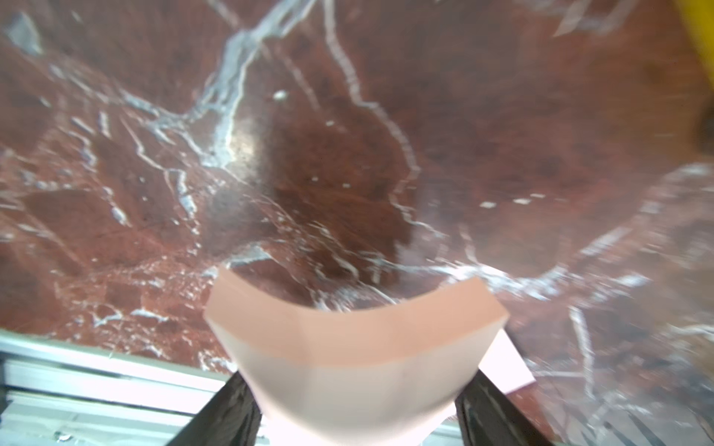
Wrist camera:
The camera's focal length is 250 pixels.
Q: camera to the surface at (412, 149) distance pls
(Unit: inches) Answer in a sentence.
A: Along the camera's viewing axis, the surface at (412, 149) is 3.6 in out.
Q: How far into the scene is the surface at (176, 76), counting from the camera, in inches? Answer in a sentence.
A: The distance between the lens and the surface at (176, 76) is 2.9 in.
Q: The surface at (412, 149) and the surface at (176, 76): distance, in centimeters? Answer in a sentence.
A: The surface at (412, 149) and the surface at (176, 76) sit about 7.8 cm from each other.
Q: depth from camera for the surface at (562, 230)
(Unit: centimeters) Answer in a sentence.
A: The surface at (562, 230) sits 11.9 cm from the camera.
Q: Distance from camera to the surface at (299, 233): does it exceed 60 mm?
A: yes
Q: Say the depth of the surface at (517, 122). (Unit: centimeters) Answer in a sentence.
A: Seen from the camera, the surface at (517, 122) lies at a depth of 9.1 cm.
